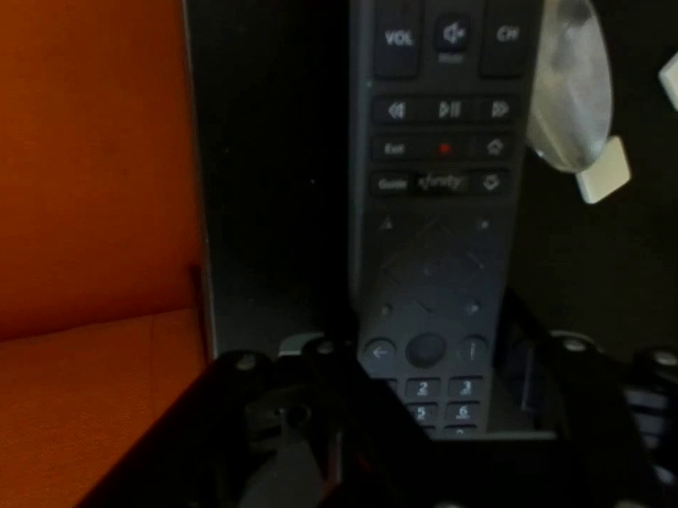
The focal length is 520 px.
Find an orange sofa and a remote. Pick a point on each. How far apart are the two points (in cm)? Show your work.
Orange sofa: at (34, 176), depth ≈ 54.5 cm
Remote: at (436, 240), depth ≈ 13.6 cm
Difference in the image plane ≈ 34.4 cm
Depth difference = 54.5 − 13.6 = 40.9 cm
Total distance = √(difference in the image plane² + depth difference²) = √(34.4² + 40.9²) = 53.4 cm
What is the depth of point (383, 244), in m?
0.136
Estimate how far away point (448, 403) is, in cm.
15.5
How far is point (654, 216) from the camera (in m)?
0.210
